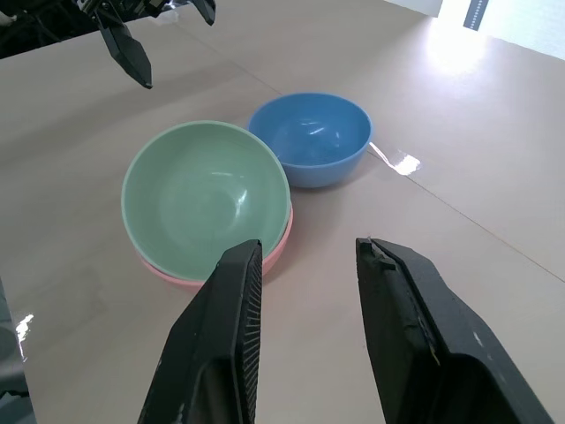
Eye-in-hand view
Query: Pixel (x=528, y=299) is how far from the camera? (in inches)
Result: 11.4 inches
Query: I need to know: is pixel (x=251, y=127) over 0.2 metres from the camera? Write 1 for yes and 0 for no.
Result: 1
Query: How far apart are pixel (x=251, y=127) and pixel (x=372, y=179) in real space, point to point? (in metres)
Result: 0.144 metres
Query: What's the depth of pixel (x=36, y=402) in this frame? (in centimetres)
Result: 25.3 centimetres
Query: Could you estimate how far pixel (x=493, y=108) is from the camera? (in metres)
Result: 0.468 metres
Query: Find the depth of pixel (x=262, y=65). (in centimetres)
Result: 54.6 centimetres
